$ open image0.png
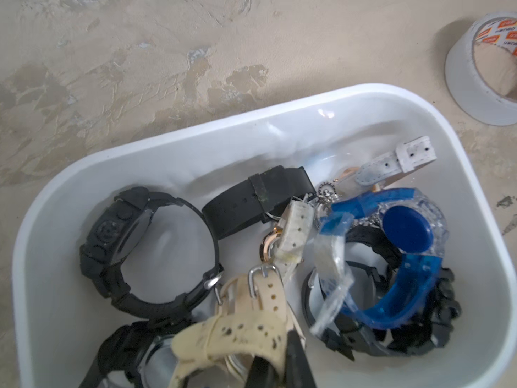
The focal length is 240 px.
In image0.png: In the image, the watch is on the left.
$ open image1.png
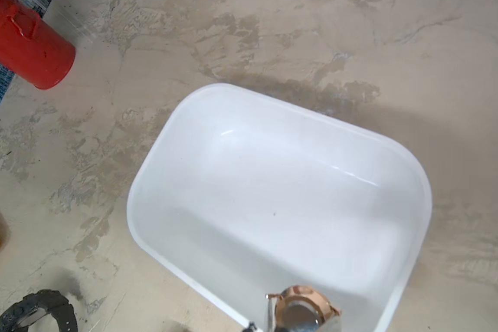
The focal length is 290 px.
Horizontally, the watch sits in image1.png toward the left.
